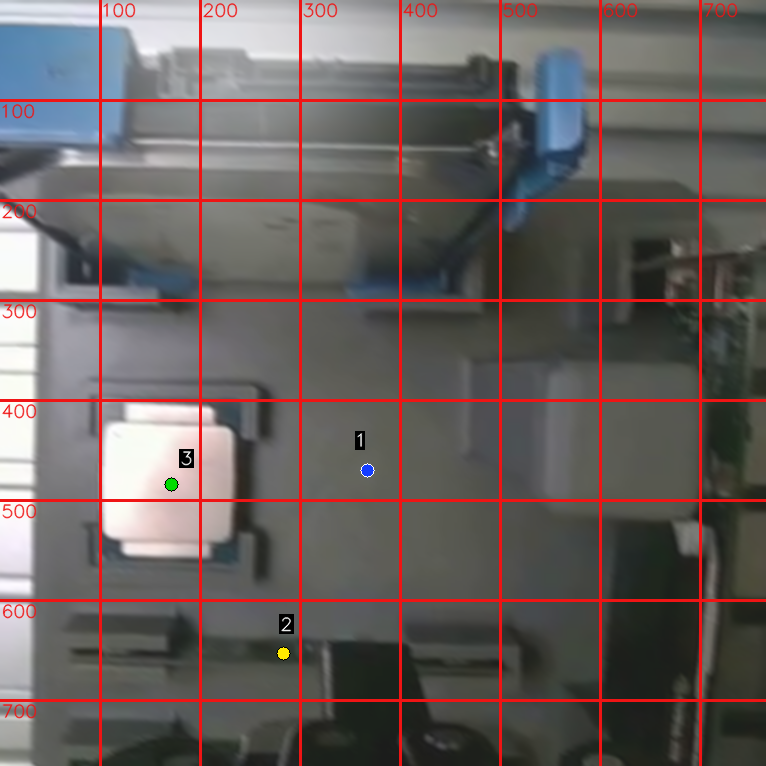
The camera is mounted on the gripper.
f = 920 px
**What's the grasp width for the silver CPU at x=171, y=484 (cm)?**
4.2cm.

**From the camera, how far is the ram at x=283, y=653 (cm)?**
30.7cm.

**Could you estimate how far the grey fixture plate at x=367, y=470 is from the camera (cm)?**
30.4cm.

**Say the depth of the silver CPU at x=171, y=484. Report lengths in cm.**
29.2cm.

